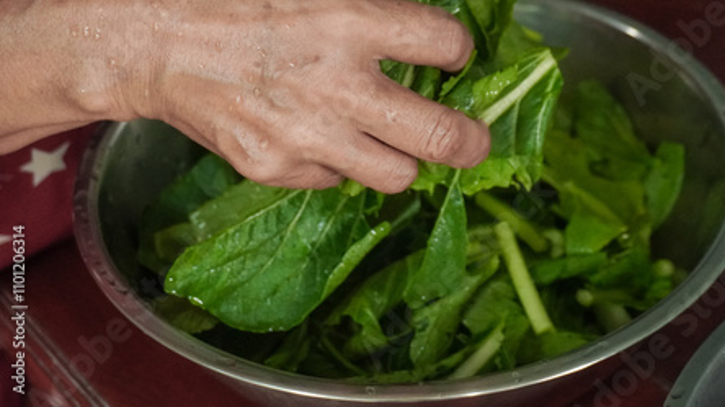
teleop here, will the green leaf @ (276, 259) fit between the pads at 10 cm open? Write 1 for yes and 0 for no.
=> 1
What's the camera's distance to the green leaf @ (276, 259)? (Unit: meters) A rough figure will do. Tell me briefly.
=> The green leaf @ (276, 259) is at a depth of 0.83 m.
